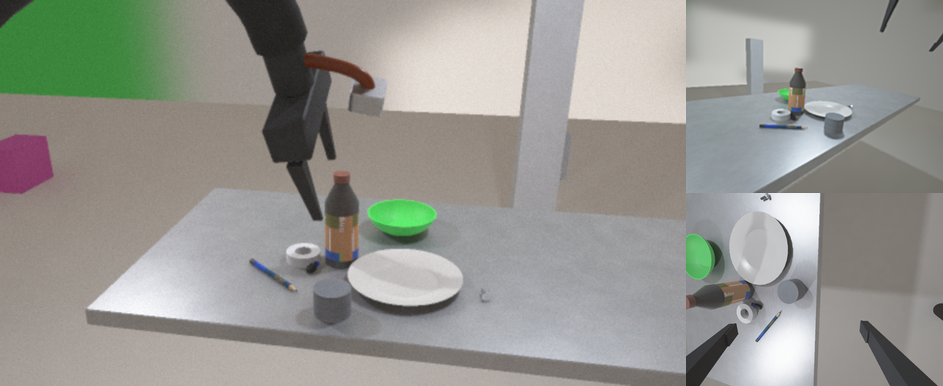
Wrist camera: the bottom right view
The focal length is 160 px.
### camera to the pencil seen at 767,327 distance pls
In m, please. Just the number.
0.467

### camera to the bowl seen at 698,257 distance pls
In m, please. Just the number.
0.527

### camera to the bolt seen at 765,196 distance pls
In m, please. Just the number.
0.403

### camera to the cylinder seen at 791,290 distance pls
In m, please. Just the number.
0.380

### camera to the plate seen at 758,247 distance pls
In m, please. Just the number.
0.441

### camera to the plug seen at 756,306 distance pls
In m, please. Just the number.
0.466

